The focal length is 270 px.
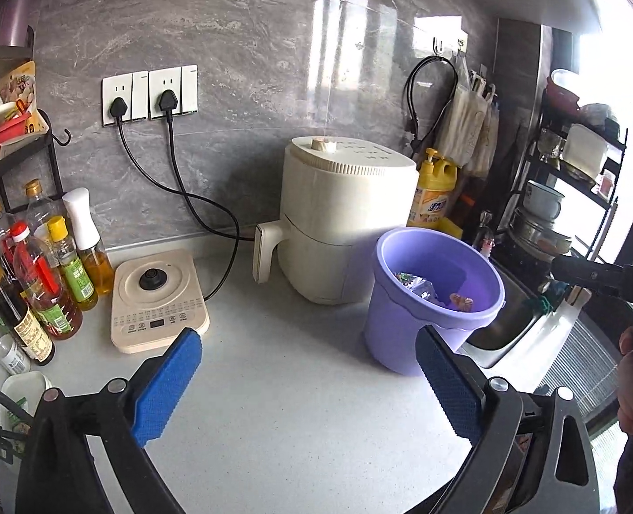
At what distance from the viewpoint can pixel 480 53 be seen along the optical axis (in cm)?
52.6

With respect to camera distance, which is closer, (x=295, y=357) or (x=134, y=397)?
(x=134, y=397)

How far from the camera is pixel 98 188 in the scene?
1.204ft

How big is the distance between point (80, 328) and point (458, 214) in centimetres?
101.6

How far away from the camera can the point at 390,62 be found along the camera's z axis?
472 millimetres

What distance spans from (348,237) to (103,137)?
450mm

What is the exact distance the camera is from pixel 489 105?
549mm

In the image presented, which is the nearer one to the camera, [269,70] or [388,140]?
[269,70]

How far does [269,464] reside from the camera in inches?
9.61

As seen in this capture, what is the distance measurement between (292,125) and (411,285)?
36.9cm

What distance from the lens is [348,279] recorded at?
433 mm

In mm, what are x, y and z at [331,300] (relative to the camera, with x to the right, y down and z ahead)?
(25, 73, 455)

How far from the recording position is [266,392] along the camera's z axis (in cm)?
32.5

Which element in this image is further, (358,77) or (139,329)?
(358,77)

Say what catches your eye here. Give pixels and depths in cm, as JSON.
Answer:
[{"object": "bare counter", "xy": [285, 434], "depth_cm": 28.0}, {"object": "white air fryer", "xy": [343, 218], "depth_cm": 36.8}]

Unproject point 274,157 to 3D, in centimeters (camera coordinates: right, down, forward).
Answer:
(-8.1, -19.7, 50.6)

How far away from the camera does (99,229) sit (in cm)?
40.9

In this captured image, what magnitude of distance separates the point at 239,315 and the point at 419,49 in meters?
0.702
